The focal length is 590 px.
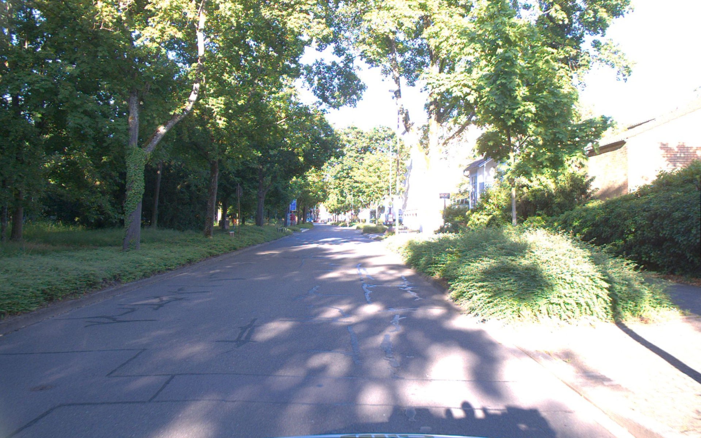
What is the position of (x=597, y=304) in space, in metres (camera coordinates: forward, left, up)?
(8.52, -3.49, -1.23)

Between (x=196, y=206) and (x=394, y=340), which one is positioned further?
(x=196, y=206)

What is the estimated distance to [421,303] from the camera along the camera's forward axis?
11085 mm

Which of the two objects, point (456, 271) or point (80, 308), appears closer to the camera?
point (80, 308)

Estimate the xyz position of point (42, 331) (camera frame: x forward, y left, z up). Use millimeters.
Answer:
(8479, 4510, -1593)

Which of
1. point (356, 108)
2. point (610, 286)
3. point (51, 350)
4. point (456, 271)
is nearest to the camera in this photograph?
point (51, 350)

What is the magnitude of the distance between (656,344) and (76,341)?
716 cm

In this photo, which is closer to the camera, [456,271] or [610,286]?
[610,286]

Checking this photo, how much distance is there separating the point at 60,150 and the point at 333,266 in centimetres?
1466

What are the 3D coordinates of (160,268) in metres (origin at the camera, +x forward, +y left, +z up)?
(16.07, 5.34, -1.37)

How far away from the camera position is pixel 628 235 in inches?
583

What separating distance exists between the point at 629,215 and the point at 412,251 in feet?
24.9

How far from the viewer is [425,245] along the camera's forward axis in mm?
18503

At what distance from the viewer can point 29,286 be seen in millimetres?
9476

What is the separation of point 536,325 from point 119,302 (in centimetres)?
769

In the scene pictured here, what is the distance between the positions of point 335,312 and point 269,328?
1.76 meters

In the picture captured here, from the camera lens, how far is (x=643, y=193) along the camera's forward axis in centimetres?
1603

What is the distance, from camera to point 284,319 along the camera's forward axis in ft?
29.6

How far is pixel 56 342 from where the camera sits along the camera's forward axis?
755 centimetres

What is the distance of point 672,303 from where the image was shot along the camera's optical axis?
29.9 feet

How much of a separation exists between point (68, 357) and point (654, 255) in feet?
41.2

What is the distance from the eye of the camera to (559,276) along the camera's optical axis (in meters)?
8.81

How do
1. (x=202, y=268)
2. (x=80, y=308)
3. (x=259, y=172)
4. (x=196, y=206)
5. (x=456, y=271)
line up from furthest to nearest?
(x=259, y=172) > (x=196, y=206) > (x=202, y=268) > (x=456, y=271) > (x=80, y=308)
